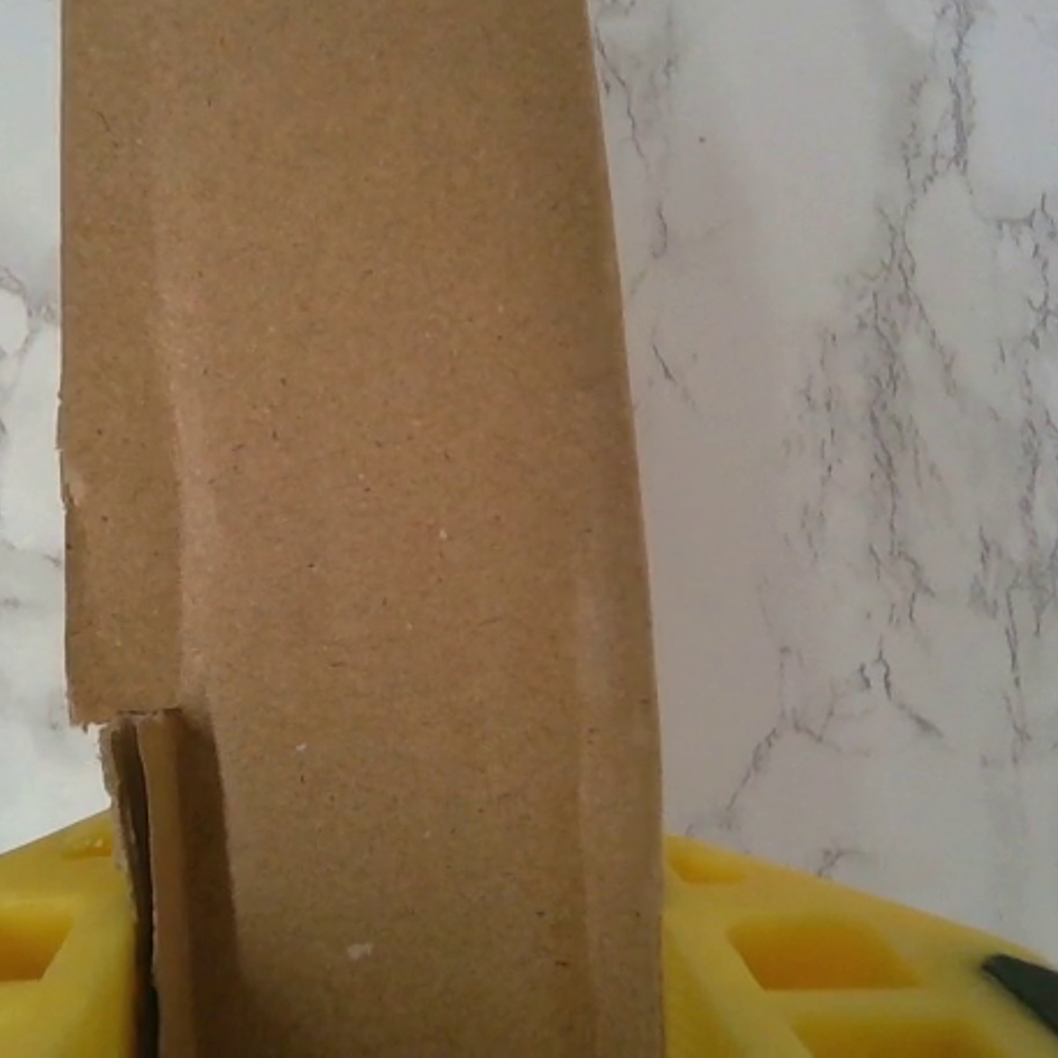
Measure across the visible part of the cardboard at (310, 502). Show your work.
Actual size ≈ 4.8 cm
Endpoints: (64, 509), (638, 495)
Apparent size = √((638 − 64)² + (509 − 495)²) = 574 px
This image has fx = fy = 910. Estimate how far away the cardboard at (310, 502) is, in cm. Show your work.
Distance from the camera = focal length × actual size / apparent size = 910 × 4.8 / 574 = 7.6 cm
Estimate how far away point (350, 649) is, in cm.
7.4
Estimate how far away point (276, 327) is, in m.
0.078
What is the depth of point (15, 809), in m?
0.218
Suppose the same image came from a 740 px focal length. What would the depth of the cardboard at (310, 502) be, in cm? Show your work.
Distance from the camera = focal length × actual size / apparent size = 740 × 4.8 / 574 = 6.2 cm
